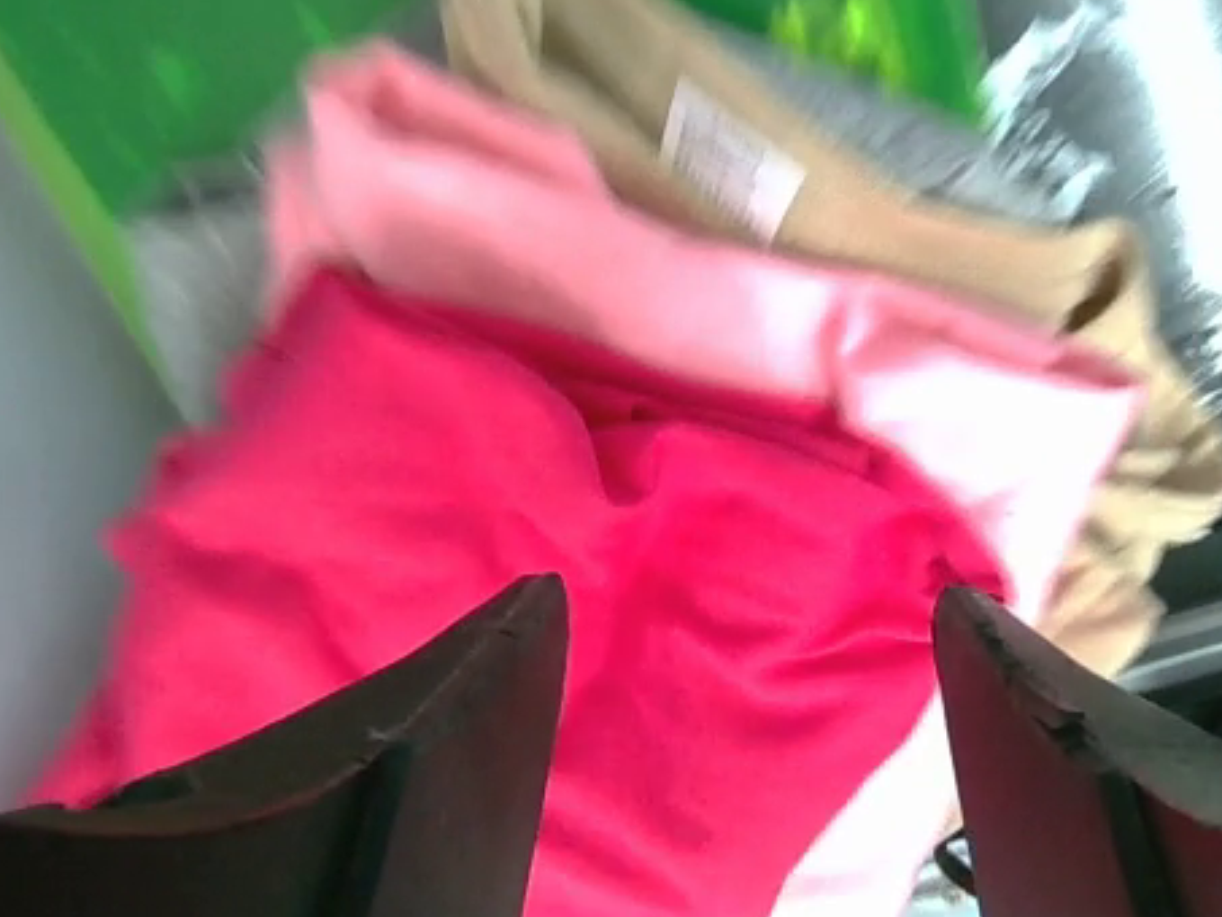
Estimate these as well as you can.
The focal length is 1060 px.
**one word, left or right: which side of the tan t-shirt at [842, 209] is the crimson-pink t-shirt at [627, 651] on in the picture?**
Left.

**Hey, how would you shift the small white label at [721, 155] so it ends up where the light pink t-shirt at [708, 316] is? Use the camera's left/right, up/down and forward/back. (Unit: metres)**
Left: 0.003 meters, down: 0.032 meters and forward: 0.004 meters.

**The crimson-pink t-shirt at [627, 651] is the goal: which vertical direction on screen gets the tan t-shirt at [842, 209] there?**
Down.

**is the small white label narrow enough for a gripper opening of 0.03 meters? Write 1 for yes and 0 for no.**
1

